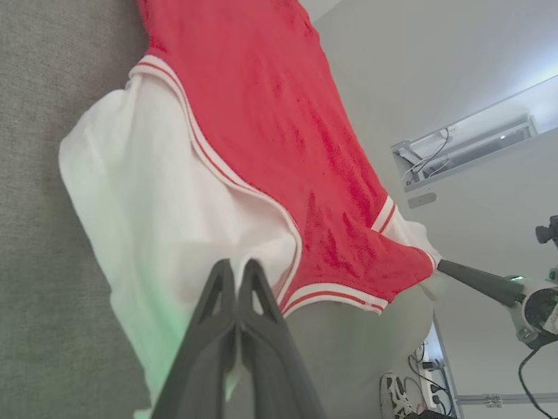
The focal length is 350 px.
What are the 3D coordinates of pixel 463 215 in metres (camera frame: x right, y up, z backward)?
(0.693, -0.023, -1.387)

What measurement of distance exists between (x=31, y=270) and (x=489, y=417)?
155.7cm

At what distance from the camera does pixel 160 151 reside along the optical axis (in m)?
0.148

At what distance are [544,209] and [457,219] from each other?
268 millimetres

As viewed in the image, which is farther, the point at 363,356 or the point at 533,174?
the point at 533,174

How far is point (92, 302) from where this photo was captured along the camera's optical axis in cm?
15.6

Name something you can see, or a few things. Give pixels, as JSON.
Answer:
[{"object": "open cable tray", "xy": [463, 146]}]

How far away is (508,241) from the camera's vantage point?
1.302 meters

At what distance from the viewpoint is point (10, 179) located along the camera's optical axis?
0.455 ft

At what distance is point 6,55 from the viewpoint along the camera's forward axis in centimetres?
14.9

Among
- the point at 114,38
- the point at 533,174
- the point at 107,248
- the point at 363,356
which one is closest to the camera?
the point at 107,248

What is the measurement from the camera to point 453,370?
4.369ft

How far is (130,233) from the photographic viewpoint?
0.446 ft

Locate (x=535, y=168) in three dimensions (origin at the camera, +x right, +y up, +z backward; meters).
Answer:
(0.886, 0.144, -1.283)

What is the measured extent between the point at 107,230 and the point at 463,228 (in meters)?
1.461

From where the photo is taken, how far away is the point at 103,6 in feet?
0.673

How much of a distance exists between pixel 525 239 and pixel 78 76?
146.8 centimetres

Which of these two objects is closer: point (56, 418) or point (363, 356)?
point (56, 418)
